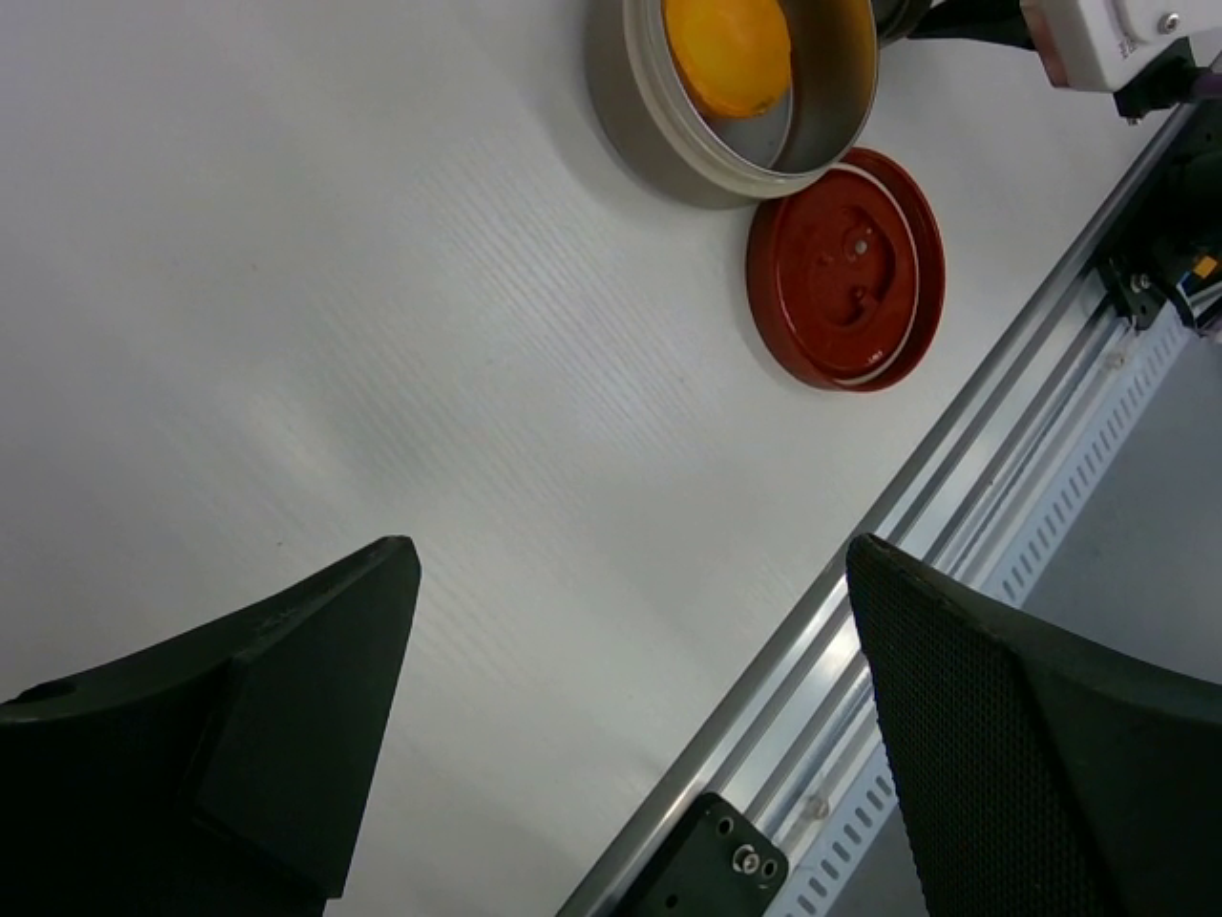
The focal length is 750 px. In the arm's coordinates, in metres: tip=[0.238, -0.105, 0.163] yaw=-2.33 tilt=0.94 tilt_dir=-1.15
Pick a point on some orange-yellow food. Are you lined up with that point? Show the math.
Orange-yellow food: pixel (728, 42)
Spot straight below the gripper: (445, 502)
Error right in the picture ~ 0.107 m
Error up in the picture ~ 0.182 m
Picture right, in the arm's axes = (cos(yaw), sin(yaw)) = (cos(-2.33), sin(-2.33)) = (-0.688, -0.725)
Picture up, in the arm's axes = (-sin(yaw), cos(yaw)) = (0.725, -0.688)
Move = error right * picture right + error up * picture up = 0.107 * (-0.688, -0.725) + 0.182 * (0.725, -0.688) = (0.058, -0.203) m
New position = tip + move = (0.238, -0.105) + (0.058, -0.203) = (0.296, -0.308) m
Length of the move = sqrt(0.058**2 + (-0.203)**2) = 0.211 m
Lined up (within 0.02 m)? 0.211 >= 0.02, so no
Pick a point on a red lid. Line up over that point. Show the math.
Red lid: pixel (846, 266)
Spot straight below the gripper: (445, 502)
Error right in the picture ~ 0.200 m
Error up in the picture ~ 0.109 m
Picture right, in the arm's axes = (cos(yaw), sin(yaw)) = (cos(-2.33), sin(-2.33)) = (-0.688, -0.725)
Picture up, in the arm's axes = (-sin(yaw), cos(yaw)) = (0.725, -0.688)
Move = error right * picture right + error up * picture up = 0.200 * (-0.688, -0.725) + 0.109 * (0.725, -0.688) = (-0.059, -0.220) m
New position = tip + move = (0.238, -0.105) + (-0.059, -0.220) = (0.179, -0.325) m
Length of the move = sqrt((-0.059)**2 + (-0.220)**2) = 0.228 m
Lined up to begin with (within 0.02 m)? 0.228 >= 0.02, so no
